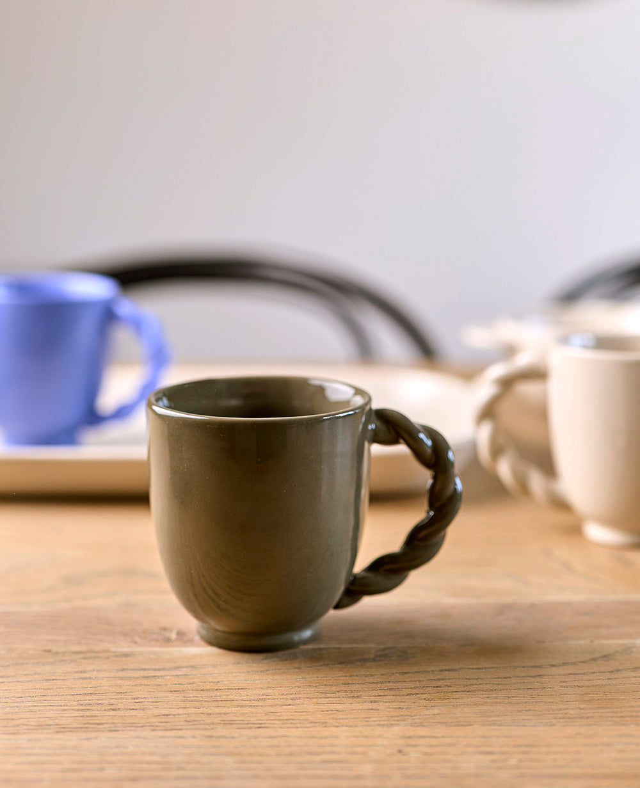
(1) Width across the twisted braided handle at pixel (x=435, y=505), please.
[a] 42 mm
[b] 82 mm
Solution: a
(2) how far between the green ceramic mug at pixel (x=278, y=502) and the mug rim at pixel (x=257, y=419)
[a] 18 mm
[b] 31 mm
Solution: b
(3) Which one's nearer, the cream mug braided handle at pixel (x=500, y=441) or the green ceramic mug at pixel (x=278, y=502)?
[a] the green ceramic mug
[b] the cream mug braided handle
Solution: a
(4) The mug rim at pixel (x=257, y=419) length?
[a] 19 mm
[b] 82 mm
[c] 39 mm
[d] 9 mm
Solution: b
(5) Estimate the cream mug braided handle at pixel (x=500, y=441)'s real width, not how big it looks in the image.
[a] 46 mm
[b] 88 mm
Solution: a
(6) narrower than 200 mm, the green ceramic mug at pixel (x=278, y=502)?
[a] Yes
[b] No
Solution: a
